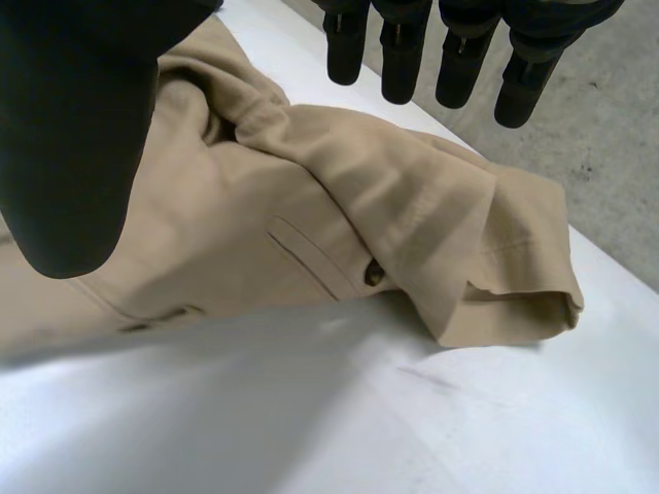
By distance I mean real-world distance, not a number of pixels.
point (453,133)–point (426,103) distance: 0.072 meters
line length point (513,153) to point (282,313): 0.553 meters
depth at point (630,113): 0.547 meters
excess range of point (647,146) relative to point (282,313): 0.300 meters
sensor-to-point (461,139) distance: 0.694 meters
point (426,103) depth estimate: 0.713 meters
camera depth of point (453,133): 0.700 meters
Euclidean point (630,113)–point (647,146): 0.050 meters
